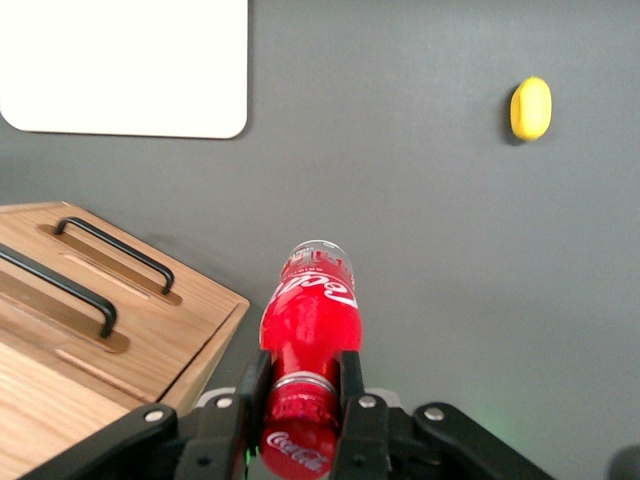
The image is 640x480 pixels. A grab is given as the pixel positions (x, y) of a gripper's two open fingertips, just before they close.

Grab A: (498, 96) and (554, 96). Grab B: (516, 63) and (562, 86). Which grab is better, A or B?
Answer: A

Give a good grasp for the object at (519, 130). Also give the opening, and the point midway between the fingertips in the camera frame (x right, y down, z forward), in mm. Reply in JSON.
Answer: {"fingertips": [[497, 112], [553, 123]], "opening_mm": 87, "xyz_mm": [300, -183, 570]}

